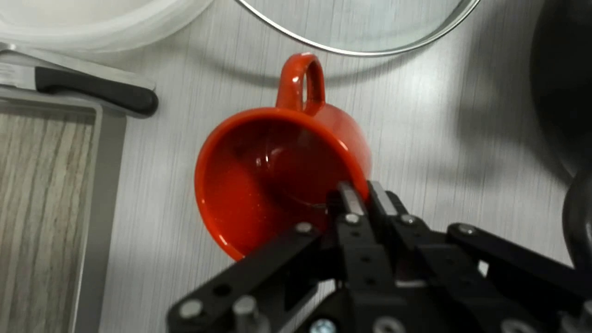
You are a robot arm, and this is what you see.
(1) For this image, determine the depth of the black-handled knife near (97, 88).
A: 121 mm
B: 266 mm
Solution: B
(2) How far off is the surface at (411, 271) from whoever took this picture?
A: 216 mm
B: 421 mm
C: 820 mm
D: 111 mm
Solution: D
(3) How far back from the lens is the surface at (167, 79)?
A: 275 mm
B: 539 mm
C: 2068 mm
D: 1056 mm
Solution: A
(4) What is the distance between the camera and the cup near (273, 180)?
A: 219 mm
B: 127 mm
Solution: A
(5) Which sits in front relative to the camera, the surface at (260, 312) or the surface at (395, 23)?
A: the surface at (260, 312)
B: the surface at (395, 23)
Solution: A
(6) how far past the surface at (216, 142) is the surface at (32, 53), depth-wise
A: 50 mm
B: 107 mm
Solution: B
